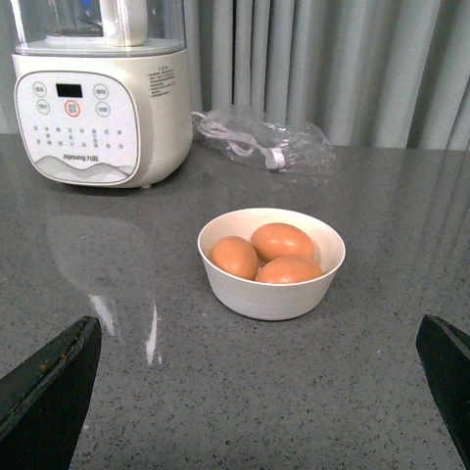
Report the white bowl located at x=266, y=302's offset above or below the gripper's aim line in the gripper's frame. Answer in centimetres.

Down by 11.0 centimetres

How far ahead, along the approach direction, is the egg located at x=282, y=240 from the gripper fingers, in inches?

~8.3 inches

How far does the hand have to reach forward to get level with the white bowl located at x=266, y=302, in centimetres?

~14.6 centimetres

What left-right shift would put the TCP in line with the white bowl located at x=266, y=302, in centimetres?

Right by 2.5 centimetres

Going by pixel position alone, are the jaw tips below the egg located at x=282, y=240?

Yes

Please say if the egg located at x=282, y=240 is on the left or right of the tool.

Right

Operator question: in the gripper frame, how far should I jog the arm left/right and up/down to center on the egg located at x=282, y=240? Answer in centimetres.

Right by 4.4 centimetres, then down by 9.7 centimetres

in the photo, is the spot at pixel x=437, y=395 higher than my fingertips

No

